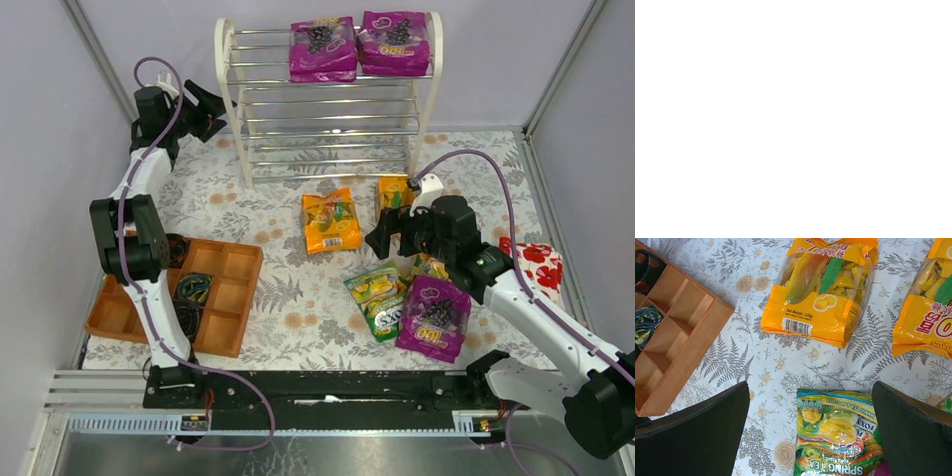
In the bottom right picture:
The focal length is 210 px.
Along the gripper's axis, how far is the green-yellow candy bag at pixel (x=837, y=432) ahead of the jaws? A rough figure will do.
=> 3 cm.
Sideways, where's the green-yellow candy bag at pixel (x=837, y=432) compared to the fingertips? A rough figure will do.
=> Right: 4 cm.
